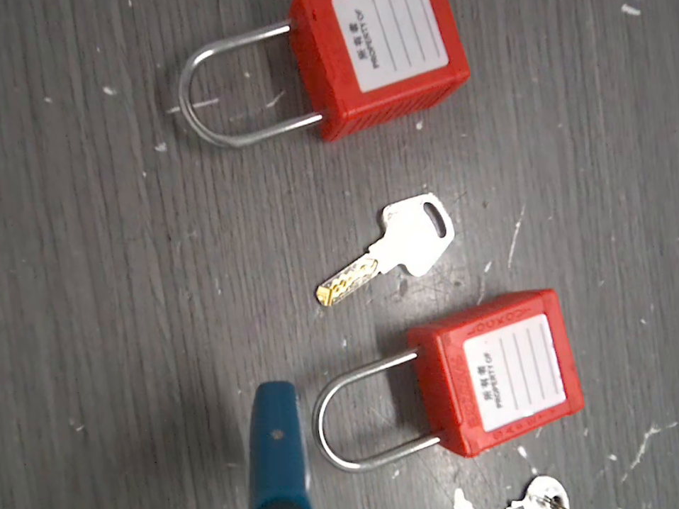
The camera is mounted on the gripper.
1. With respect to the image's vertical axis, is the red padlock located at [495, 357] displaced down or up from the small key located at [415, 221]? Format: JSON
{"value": "down"}
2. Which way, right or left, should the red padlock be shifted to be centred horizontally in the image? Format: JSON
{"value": "left"}
